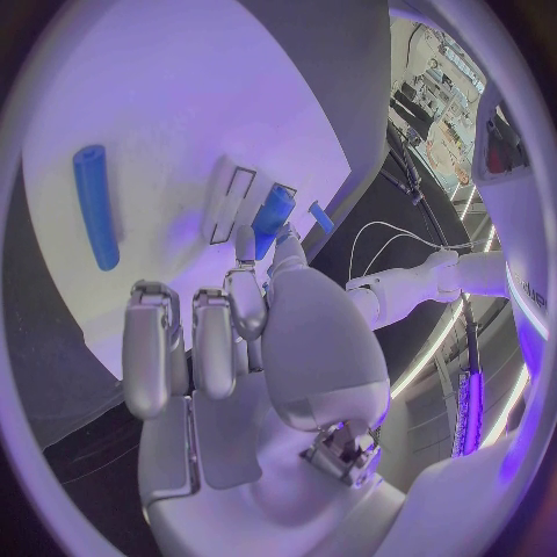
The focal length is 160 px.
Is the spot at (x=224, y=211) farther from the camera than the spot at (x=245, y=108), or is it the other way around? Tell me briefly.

Looks like the spot at (x=224, y=211).

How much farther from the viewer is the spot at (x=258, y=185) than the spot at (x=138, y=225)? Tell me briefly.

That's about 4.0 centimeters.

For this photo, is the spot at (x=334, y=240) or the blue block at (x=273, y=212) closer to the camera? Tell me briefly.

The blue block at (x=273, y=212) is nearer.

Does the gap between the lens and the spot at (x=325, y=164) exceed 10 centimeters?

Yes.

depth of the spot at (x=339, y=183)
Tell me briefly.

It's about 26.7 centimeters away.

